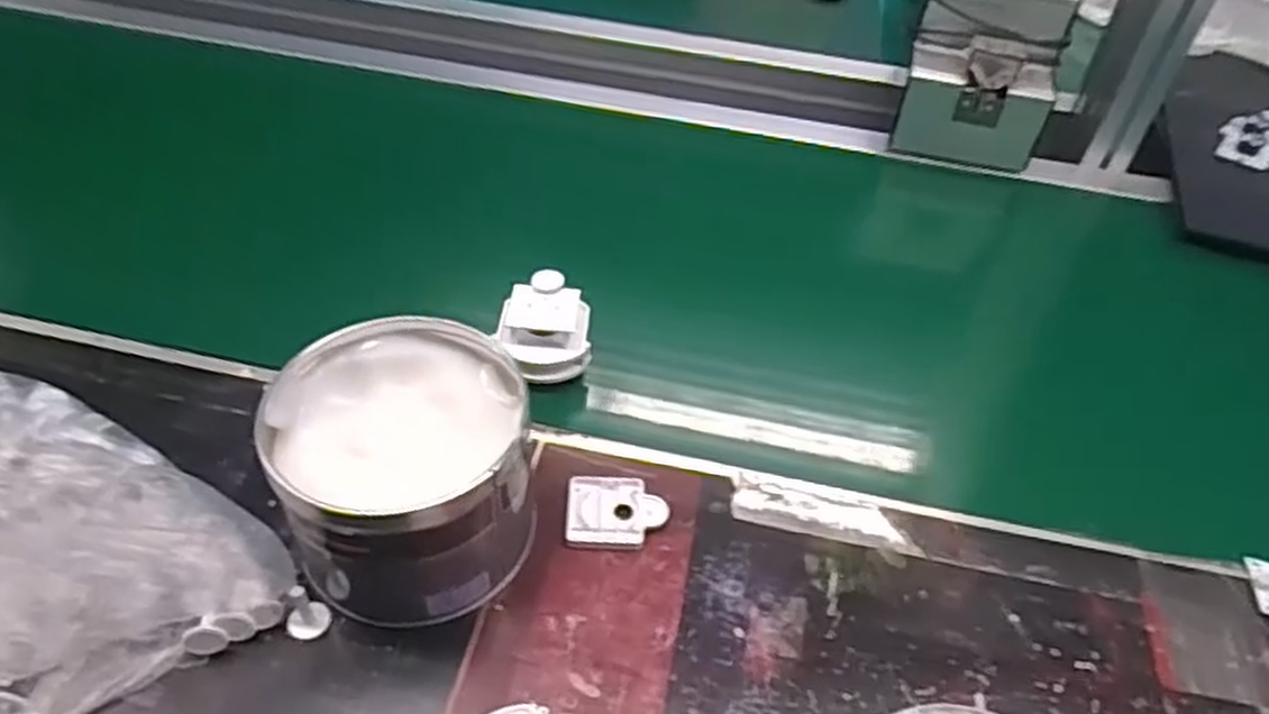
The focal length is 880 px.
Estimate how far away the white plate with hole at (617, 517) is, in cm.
50.9
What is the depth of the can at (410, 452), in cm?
46.9
